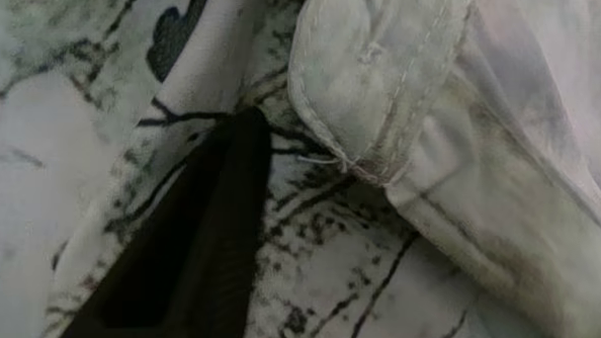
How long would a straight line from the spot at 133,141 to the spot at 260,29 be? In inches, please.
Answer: 1.3 in
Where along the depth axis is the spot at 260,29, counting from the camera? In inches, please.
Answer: 5.3 in
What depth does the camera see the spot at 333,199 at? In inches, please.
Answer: 5.2 in
